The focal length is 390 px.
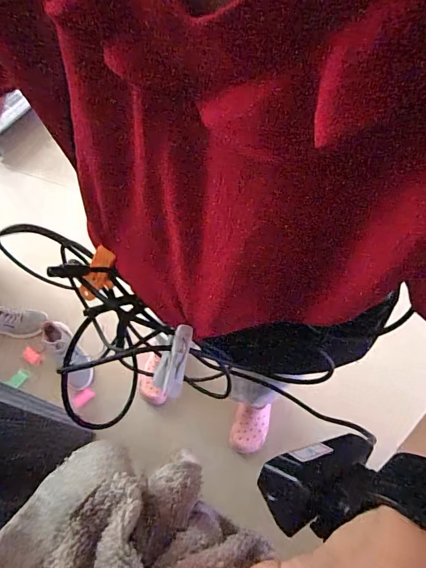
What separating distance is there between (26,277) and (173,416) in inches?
24.27

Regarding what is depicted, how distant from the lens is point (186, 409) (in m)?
1.24

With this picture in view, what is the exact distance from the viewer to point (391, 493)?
17.1 cm

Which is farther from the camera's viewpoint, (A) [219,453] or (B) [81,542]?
(A) [219,453]

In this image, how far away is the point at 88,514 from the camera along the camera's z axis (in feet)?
0.47

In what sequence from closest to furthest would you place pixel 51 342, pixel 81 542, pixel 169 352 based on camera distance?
pixel 81 542
pixel 169 352
pixel 51 342

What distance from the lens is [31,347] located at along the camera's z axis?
1.19 metres

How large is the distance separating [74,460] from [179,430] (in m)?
1.11

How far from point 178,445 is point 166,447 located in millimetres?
37

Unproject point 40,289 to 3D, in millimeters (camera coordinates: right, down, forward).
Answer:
(-530, 17, 1184)

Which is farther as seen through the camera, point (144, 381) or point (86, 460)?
point (144, 381)

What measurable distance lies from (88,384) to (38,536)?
1.09 metres

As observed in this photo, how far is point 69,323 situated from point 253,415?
0.64 meters

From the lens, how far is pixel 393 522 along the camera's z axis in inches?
6.13

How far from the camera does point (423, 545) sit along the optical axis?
0.476ft

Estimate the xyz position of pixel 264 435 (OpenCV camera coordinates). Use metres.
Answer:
(0.146, 0.432, 1.100)

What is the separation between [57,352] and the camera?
3.835 feet

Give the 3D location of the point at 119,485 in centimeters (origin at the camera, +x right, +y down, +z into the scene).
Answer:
(-3.6, 7.7, 14.7)

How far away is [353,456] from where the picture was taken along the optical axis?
0.793 ft

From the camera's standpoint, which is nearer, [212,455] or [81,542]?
[81,542]

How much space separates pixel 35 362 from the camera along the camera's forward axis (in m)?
1.18

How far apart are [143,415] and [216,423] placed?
0.23 metres

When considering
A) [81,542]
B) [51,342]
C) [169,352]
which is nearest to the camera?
[81,542]
